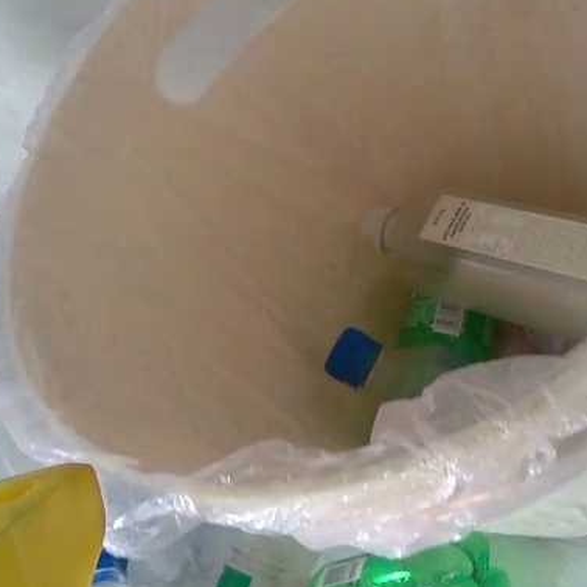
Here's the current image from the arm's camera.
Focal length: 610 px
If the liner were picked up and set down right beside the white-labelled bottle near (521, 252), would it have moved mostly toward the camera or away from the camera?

away from the camera

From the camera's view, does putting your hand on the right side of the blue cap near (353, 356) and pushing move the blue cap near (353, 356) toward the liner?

no

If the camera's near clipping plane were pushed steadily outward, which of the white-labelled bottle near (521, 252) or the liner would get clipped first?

the liner

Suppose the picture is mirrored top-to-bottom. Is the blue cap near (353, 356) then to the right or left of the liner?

left

